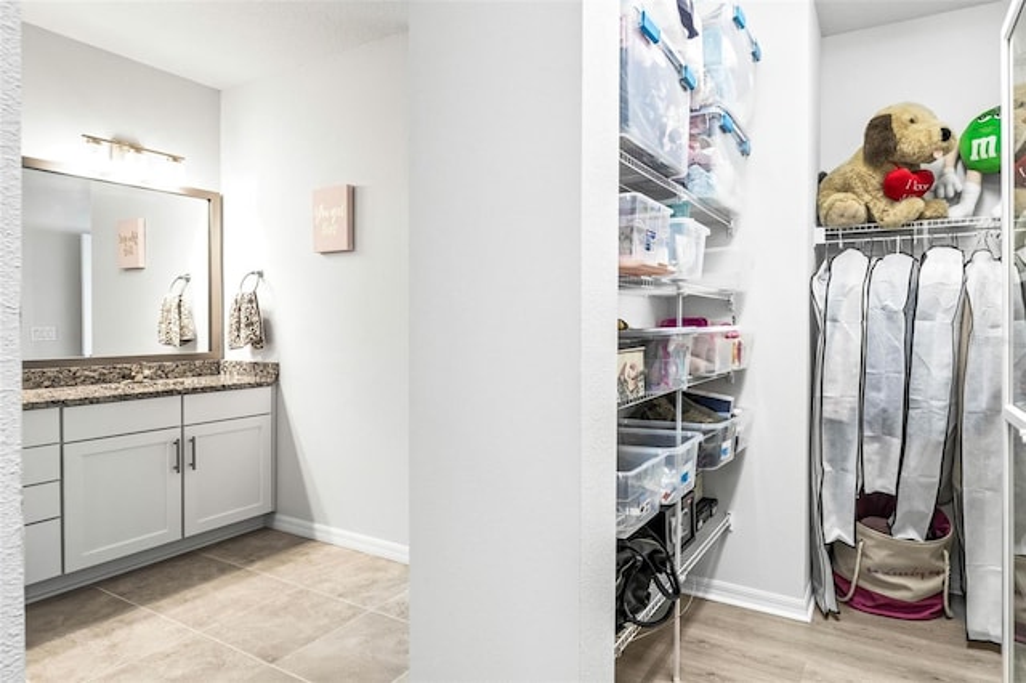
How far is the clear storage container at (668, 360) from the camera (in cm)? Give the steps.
Endpoints: (667, 335), (667, 392)
True size: about 16.1 cm
Size in pixels = 392 - 335 = 57 px
Focal length: about 610 px
Distance from the camera = focal length * true size / size in pixels = 610 * 16.1 / 57 = 172.3 cm
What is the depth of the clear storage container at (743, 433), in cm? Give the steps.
Endpoints: (740, 407), (740, 452)
True size: about 18.9 cm
Size in pixels = 452 - 407 = 45 px
Distance from the camera = focal length * true size / size in pixels = 610 * 18.9 / 45 = 256.2 cm
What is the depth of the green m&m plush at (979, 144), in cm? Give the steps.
Endpoints: (989, 109), (989, 174)
True size: about 27.0 cm
Size in pixels = 174 - 109 = 65 px
Distance from the camera = focal length * true size / size in pixels = 610 * 27.0 / 65 = 253.4 cm
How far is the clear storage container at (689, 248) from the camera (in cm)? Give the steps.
Endpoints: (690, 217), (688, 279)
True size: about 18.1 cm
Size in pixels = sqrt((690 - 688)^2 + (279 - 217)^2) = 62 px
Distance from the camera = focal length * true size / size in pixels = 610 * 18.1 / 62 = 178.1 cm
